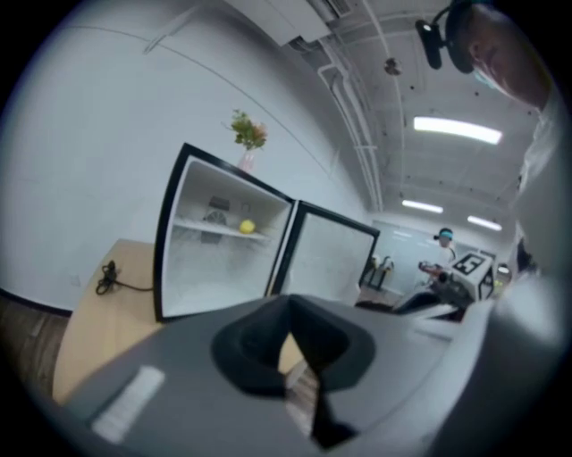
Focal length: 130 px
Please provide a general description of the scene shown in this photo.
The photo shows a wide, fisheye view of a white-walled room with exposed ceiling pipes and bright lights. A small refrigerator with its door open stands on a wooden surface, with a yellow object inside and flowers on top. A person wearing headgear is close to the camera on the right, and another person is visible in the background.
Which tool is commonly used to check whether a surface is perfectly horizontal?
A spirit level
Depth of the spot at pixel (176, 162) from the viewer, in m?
It's roughly 0.21 m from the lens.
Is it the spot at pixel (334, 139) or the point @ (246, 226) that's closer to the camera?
The point @ (246, 226).
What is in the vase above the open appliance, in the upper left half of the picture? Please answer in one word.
Flowers
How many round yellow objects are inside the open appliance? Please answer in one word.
One
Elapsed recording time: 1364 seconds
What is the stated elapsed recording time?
1364 seconds
